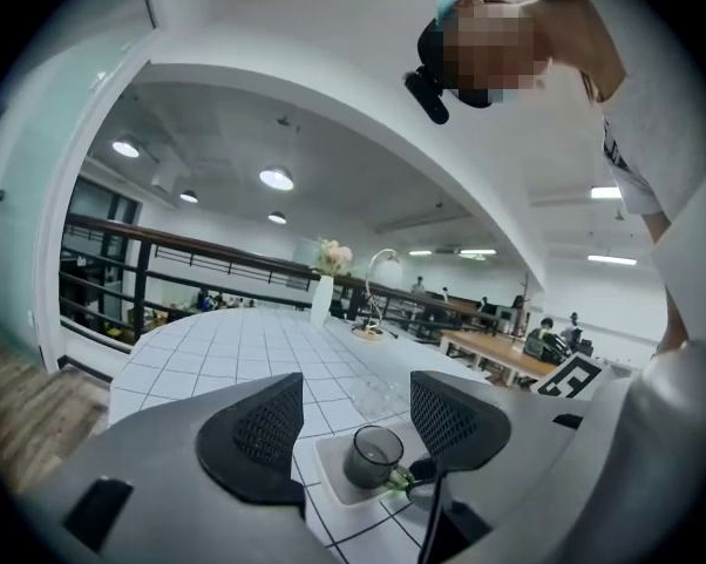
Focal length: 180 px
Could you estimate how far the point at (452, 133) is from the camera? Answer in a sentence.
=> In this image, the depth of the point at (452, 133) is roughly 1.39m.
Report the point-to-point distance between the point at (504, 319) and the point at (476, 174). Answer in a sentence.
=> Measured in 3D, the distance from the point at (504, 319) to the point at (476, 174) is 2.35m.
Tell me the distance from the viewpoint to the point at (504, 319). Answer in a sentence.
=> The camera is separated from the point at (504, 319) by 2.42m.
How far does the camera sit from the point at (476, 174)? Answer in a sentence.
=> The point at (476, 174) is at a depth of 1.58m.
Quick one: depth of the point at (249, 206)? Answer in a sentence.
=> Seen from the camera, the point at (249, 206) lies at a depth of 4.52m.
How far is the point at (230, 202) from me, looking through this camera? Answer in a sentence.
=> The point at (230, 202) sits 4.25m from the camera.
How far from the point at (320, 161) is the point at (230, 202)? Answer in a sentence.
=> Taking depth into account, the point at (230, 202) and the point at (320, 161) are 3.07m apart.
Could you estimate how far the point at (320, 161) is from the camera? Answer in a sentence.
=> The point at (320, 161) is at a depth of 3.09m.
